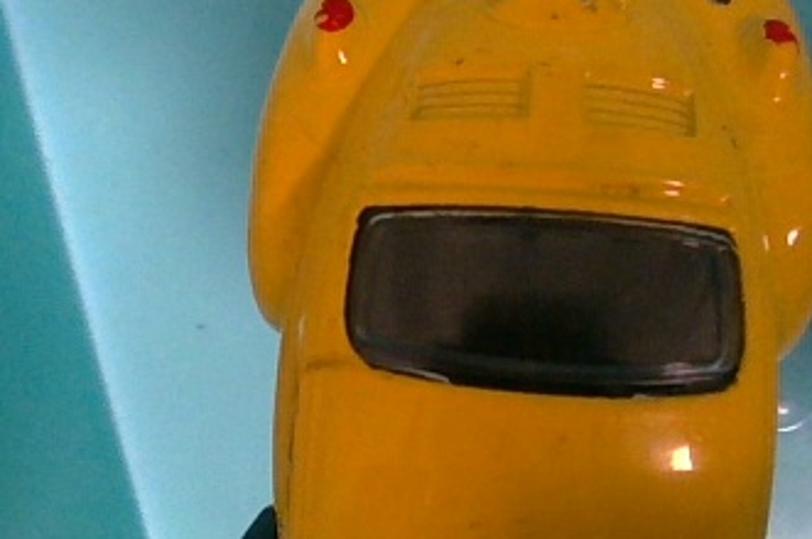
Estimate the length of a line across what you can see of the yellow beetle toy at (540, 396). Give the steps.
True size ≈ 3.6 cm
Opposite edges: (278, 396), (778, 396)
Apparent size = 778 - 278 = 500 px
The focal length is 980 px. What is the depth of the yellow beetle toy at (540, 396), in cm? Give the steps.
Depth = focal length · true size / apparent size = 980 · 3.6 / 500 = 7.1 cm
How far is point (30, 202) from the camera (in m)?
0.16
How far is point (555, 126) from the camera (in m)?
0.07
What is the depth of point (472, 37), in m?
0.07
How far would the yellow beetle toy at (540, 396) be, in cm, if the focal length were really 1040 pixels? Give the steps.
Depth = focal length · true size / apparent size = 1040 · 3.6 / 500 = 7.5 cm
